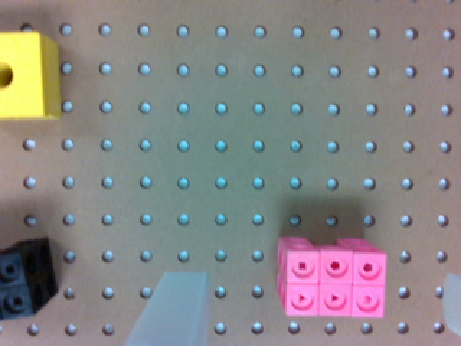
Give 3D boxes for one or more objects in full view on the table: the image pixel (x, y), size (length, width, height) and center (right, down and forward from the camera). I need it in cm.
pink block: [298, 260]; [2.2, 2.2, 4.1]; [4.2, 5.4, 28.3] cm
pink block: [296, 299]; [2.2, 1.8, 4.0]; [4.1, 7.5, 28.5] cm

